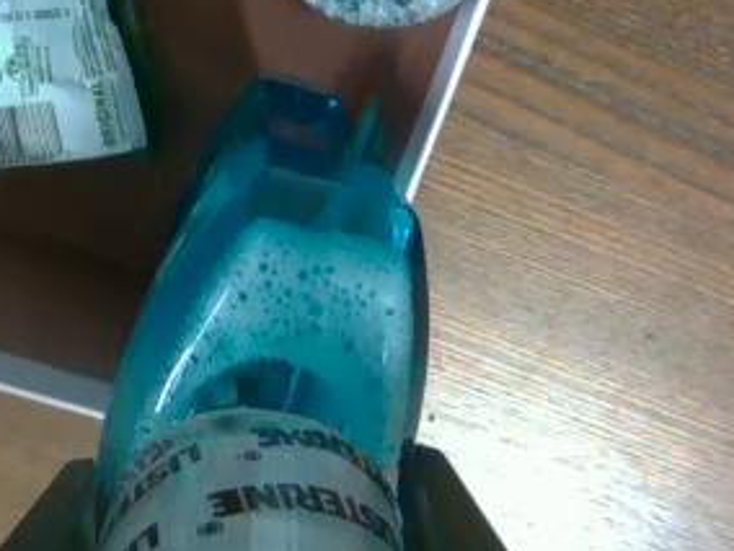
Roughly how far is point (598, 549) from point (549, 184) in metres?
0.135

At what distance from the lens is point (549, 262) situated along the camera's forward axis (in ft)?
0.921

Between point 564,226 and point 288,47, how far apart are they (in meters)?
0.103

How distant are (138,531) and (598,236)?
0.225 meters

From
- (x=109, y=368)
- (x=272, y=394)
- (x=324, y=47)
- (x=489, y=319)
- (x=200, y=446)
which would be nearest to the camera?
(x=200, y=446)

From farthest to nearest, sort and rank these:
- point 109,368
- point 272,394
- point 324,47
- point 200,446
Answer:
point 324,47 → point 109,368 → point 272,394 → point 200,446

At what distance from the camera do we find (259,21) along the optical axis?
239 millimetres

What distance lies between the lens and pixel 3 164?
0.213 m

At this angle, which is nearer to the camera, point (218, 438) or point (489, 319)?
point (218, 438)

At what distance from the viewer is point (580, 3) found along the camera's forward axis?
0.254 m

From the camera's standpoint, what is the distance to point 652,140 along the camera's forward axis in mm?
271

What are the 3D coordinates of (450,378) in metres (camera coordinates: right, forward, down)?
(0.026, 0.290, 0.033)

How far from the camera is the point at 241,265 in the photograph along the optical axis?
0.355 feet

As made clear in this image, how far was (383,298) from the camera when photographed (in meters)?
0.114

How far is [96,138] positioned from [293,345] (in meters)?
0.129

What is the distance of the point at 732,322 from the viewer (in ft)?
0.974

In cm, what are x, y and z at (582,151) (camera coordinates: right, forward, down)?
(6.4, 26.9, -3.9)

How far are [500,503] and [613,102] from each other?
0.141 m

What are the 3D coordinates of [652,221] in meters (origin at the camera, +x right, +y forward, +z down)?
(0.087, 0.281, -0.018)

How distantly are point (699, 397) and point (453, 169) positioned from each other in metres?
0.116

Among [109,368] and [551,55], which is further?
[551,55]

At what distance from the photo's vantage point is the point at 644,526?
0.321 metres

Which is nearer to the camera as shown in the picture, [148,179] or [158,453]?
[158,453]
